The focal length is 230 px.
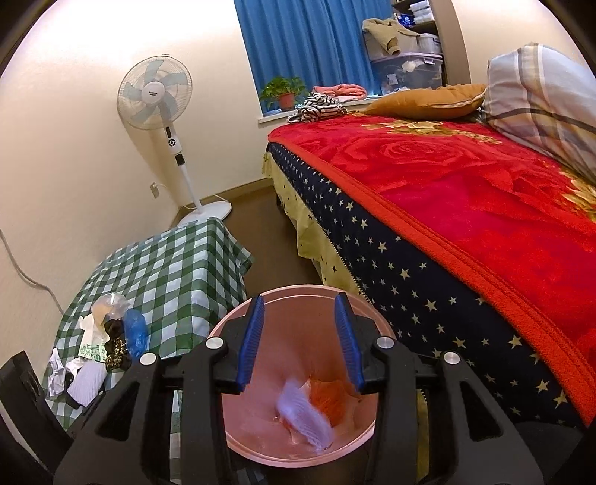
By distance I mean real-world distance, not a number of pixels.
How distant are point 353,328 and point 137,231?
3.736ft

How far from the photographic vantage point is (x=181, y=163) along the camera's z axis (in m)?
1.18

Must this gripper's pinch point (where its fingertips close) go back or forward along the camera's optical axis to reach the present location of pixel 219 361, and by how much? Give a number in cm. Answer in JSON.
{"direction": "back", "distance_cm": 5.9}

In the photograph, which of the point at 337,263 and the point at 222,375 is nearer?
the point at 222,375

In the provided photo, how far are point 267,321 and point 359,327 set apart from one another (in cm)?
27.7

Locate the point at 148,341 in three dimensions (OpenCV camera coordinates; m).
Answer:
(-0.233, 0.149, 0.278)

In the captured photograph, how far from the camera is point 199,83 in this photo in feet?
3.60

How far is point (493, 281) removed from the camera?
0.362ft

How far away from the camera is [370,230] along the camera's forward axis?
23.6cm

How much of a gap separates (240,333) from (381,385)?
57 mm

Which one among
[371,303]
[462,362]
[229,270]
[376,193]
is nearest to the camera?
[462,362]

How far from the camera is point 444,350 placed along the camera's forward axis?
0.14 meters

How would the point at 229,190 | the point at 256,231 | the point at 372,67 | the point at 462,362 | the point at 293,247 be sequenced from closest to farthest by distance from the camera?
the point at 462,362 → the point at 293,247 → the point at 256,231 → the point at 229,190 → the point at 372,67

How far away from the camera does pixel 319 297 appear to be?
1.082ft

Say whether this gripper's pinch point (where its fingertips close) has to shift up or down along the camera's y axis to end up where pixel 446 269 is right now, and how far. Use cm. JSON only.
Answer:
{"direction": "up", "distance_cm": 1.9}

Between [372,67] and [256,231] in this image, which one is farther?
[372,67]

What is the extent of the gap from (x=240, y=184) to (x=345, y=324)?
5.274 ft

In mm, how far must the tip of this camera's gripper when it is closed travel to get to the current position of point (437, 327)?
117

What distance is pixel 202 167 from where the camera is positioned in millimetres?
1410

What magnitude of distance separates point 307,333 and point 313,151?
1.135 ft

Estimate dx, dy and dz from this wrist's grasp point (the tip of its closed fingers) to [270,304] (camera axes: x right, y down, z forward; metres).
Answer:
(-0.041, 0.053, 0.210)

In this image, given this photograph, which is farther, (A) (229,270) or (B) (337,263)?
(A) (229,270)

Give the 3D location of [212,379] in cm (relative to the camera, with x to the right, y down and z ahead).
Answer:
(-2.7, 4.3, 6.0)

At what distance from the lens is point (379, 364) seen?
6.8 cm

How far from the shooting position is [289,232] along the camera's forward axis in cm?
113.5

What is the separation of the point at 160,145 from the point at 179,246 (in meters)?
1.21

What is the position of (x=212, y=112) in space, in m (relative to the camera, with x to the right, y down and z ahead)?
(-0.556, -0.866, 1.236)
